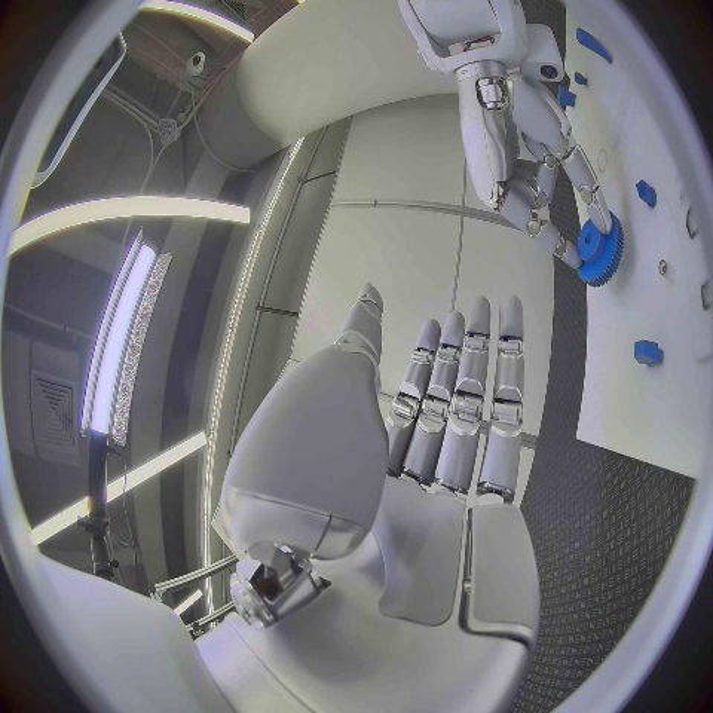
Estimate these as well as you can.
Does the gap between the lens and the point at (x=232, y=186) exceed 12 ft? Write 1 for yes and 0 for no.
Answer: 0
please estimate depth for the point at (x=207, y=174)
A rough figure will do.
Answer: 4 ft
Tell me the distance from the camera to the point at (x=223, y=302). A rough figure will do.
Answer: 5 ft
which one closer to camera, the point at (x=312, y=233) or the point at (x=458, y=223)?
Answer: the point at (x=458, y=223)
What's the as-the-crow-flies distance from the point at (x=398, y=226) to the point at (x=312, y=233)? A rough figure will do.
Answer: 3 ft
